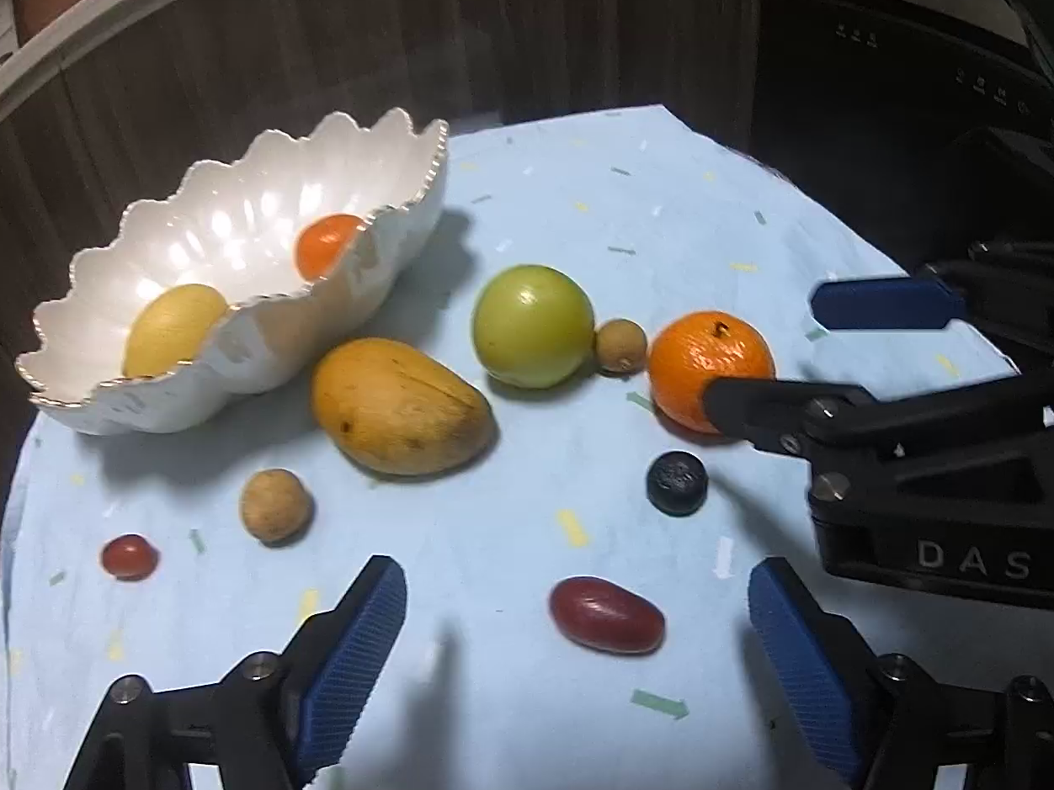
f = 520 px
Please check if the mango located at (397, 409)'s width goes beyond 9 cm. no
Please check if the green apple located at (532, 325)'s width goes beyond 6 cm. no
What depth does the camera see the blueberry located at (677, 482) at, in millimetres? 165 mm
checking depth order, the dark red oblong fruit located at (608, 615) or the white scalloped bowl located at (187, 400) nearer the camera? the dark red oblong fruit
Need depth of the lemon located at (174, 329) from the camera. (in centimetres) 17.0 cm
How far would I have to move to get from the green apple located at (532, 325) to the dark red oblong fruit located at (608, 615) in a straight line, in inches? 4.1 in
